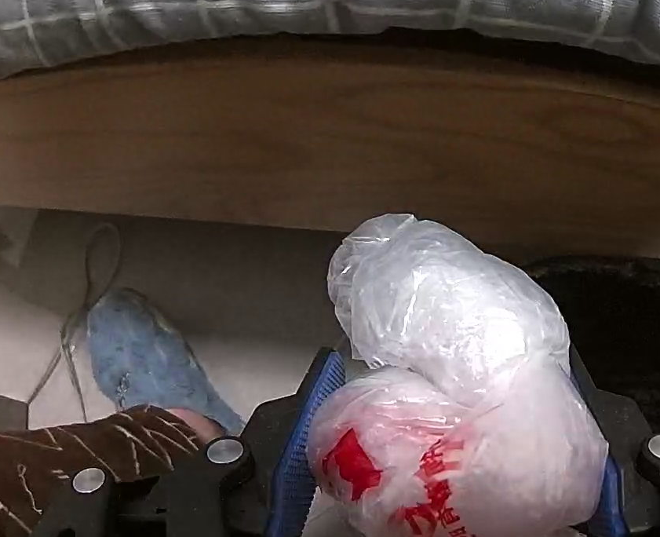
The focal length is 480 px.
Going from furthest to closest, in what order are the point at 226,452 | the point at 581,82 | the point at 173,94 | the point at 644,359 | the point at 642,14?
the point at 644,359 > the point at 173,94 > the point at 581,82 > the point at 642,14 > the point at 226,452

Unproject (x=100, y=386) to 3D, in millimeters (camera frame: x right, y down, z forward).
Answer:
(-273, 135, 506)

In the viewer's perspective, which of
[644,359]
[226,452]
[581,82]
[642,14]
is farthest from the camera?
[644,359]

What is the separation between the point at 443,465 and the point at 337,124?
0.199 metres

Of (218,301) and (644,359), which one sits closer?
(644,359)

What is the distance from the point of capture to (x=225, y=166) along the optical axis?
288 millimetres

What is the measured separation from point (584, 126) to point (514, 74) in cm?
4.9

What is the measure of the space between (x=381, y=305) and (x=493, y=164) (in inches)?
7.13

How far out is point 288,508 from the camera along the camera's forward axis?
7.4 cm

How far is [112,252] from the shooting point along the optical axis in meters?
0.653

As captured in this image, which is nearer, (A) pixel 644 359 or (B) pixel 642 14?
(B) pixel 642 14

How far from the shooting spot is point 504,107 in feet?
0.668

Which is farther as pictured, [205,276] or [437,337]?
[205,276]

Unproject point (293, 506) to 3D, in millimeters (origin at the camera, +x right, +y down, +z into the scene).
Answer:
(-8, 41, 77)

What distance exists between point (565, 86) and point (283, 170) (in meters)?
0.166

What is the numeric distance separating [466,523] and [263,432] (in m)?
0.041

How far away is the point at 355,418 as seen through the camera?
8.1cm

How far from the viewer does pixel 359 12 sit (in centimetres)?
14.8

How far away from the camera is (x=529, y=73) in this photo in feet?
0.601

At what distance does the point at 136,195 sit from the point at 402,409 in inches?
12.59

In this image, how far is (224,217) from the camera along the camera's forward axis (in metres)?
0.357

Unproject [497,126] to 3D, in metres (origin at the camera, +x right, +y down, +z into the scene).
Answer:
(0.079, -0.069, 0.216)

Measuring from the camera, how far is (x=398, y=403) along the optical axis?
0.256 feet
